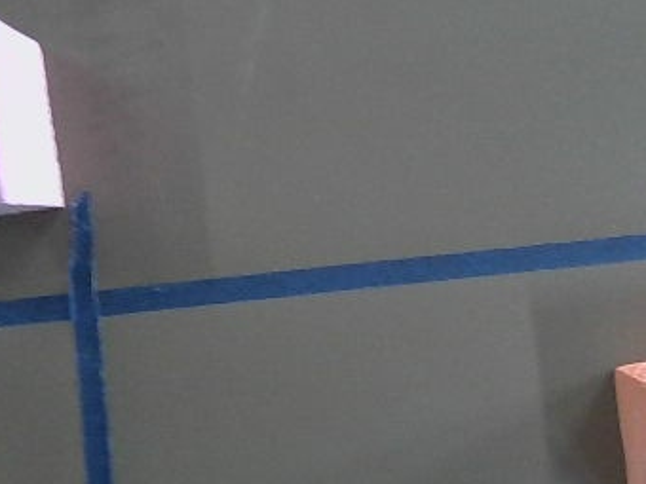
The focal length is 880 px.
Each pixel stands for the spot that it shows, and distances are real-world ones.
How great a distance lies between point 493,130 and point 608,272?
6.9 cm

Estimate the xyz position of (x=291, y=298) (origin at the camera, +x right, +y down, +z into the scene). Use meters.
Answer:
(-0.011, 0.021, 0.325)

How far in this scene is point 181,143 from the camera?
324 mm

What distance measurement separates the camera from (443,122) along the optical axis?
0.326m

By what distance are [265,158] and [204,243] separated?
0.125 ft

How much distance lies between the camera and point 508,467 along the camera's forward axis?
1.073 feet

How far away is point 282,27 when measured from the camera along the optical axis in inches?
12.76

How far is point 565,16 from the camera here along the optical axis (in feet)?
1.069

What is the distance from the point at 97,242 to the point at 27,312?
0.116ft

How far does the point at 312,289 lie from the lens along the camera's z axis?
1.067 feet

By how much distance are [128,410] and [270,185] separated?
0.317 feet

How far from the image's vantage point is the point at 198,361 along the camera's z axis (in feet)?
1.064

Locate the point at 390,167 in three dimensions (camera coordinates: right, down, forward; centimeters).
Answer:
(2.5, -2.7, 32.5)

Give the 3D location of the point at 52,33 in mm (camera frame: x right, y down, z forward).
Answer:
(-96, -75, 322)

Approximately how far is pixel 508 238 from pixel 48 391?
0.176 meters

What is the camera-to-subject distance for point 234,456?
32.5 centimetres

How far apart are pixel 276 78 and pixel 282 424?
12.7 centimetres

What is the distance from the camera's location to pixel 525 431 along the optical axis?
12.88 inches
